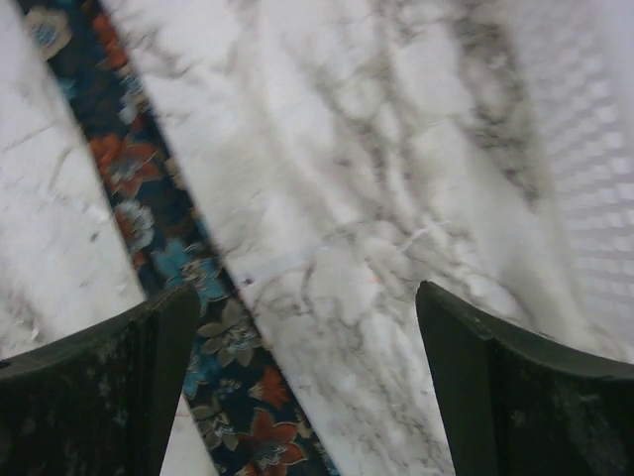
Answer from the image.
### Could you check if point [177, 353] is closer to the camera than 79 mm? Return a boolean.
false

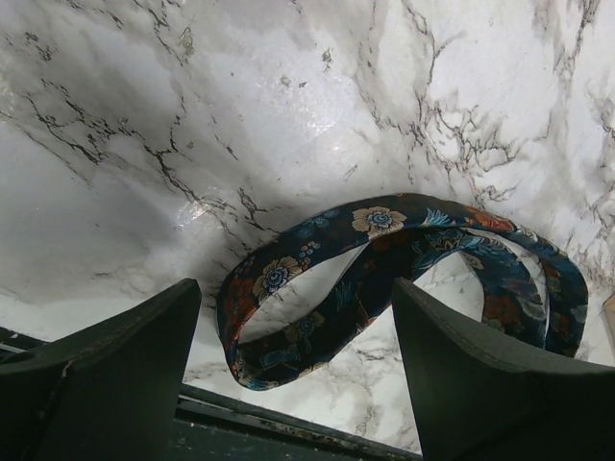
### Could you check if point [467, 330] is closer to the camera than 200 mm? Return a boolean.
true

